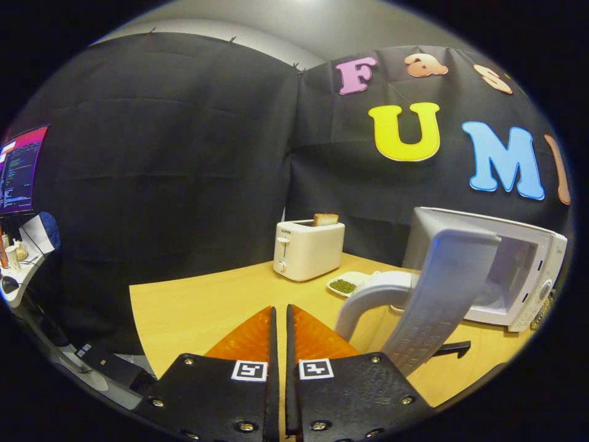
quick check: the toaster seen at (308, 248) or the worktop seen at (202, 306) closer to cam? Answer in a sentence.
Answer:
Between the toaster seen at (308, 248) and the worktop seen at (202, 306), the lens is nearest to the worktop.
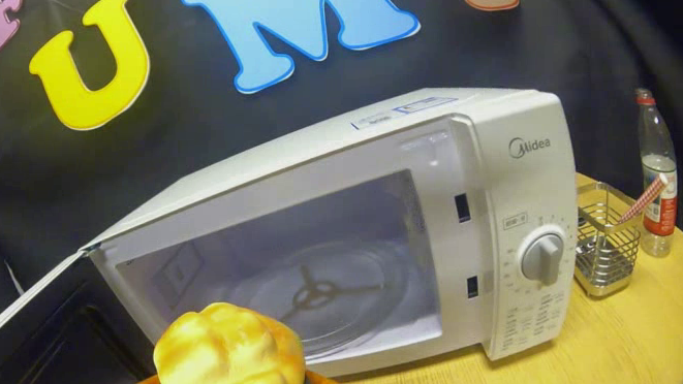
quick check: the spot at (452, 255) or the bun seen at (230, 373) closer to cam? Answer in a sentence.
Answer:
Between the spot at (452, 255) and the bun seen at (230, 373), the lens is nearest to the bun seen at (230, 373).
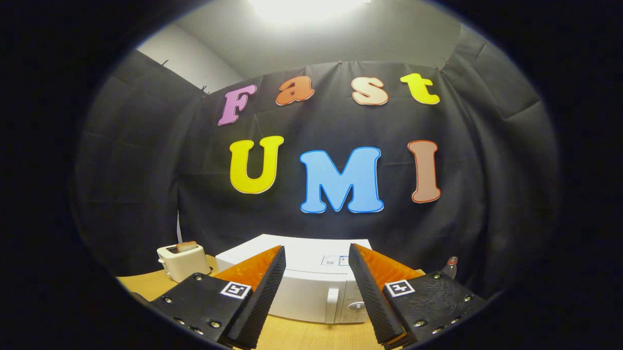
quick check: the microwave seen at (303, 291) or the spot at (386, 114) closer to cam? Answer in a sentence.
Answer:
Between the microwave seen at (303, 291) and the spot at (386, 114), the lens is nearest to the microwave seen at (303, 291).
